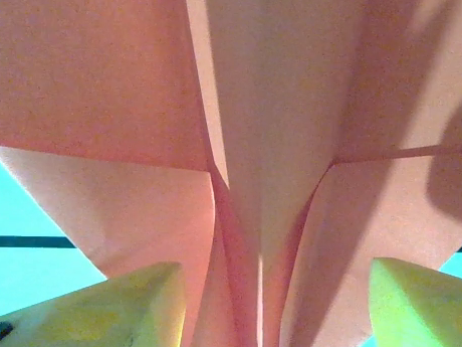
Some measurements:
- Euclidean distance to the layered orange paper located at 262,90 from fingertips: 0.045 m
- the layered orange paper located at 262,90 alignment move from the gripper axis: 0.003 m to the left, then 0.039 m up
